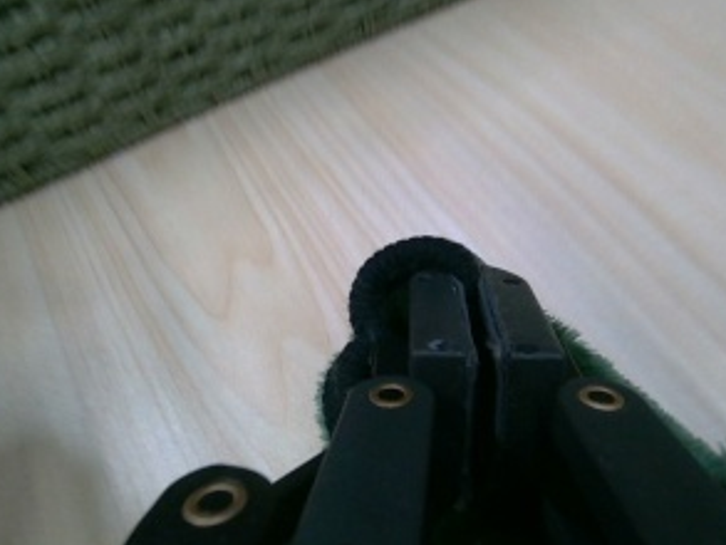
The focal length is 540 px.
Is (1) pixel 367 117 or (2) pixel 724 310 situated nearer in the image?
(2) pixel 724 310

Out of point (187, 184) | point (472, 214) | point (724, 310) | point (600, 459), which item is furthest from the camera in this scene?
point (187, 184)

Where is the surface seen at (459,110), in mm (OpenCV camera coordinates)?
(38, -64, 208)

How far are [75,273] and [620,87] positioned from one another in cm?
21.3

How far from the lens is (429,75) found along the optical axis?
0.221 meters

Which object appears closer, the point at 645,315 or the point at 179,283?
the point at 645,315

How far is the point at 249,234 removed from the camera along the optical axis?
19.2 centimetres

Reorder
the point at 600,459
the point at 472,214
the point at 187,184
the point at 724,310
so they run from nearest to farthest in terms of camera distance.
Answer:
the point at 600,459
the point at 724,310
the point at 472,214
the point at 187,184

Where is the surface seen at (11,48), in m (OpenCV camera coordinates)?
(-0.111, -0.071, 0.179)

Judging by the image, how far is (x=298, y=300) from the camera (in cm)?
17.5

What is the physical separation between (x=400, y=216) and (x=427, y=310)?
0.341ft

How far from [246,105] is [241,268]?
0.081 m

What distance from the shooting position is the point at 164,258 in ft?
0.630

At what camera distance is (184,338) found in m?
0.174

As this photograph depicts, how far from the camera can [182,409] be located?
16.2cm

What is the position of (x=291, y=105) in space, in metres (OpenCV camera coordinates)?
(-0.029, -0.069, 0.223)

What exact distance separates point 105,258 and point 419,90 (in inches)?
5.28

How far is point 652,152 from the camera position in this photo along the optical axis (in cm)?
18.3

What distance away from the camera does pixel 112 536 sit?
14.7 centimetres

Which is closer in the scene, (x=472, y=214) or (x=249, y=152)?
(x=472, y=214)

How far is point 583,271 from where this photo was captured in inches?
6.44

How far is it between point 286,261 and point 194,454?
65 mm

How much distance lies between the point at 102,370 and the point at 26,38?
0.108 metres
